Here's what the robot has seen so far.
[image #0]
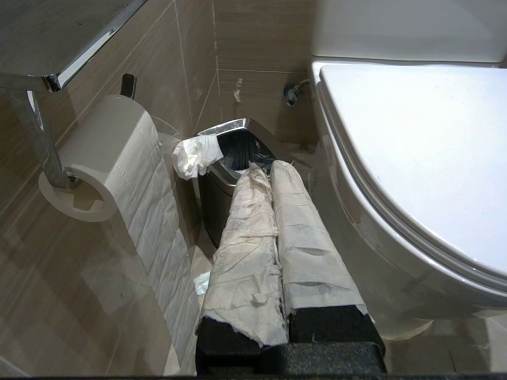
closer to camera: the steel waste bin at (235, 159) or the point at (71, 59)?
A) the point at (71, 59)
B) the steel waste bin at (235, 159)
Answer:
A)
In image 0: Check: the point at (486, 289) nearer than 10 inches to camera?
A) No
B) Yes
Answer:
A)
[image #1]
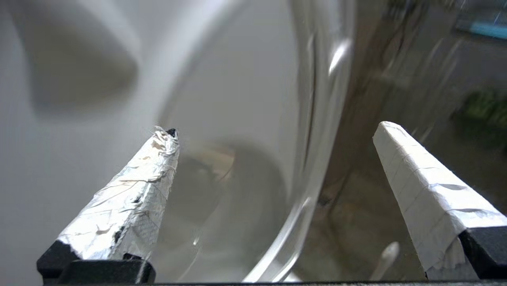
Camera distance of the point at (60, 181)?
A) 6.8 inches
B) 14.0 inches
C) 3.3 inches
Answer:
A)
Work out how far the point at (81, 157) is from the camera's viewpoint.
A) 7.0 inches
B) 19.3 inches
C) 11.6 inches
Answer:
A)
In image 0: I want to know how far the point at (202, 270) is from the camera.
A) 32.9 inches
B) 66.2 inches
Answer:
A)
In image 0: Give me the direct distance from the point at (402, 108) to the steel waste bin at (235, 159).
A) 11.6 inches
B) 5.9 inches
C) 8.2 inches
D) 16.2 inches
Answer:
D)
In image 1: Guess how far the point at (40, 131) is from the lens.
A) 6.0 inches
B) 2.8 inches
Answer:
A)
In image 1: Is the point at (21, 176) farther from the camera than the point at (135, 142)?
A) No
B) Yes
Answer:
A)
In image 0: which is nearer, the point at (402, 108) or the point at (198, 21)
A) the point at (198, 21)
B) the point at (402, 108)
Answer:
B)
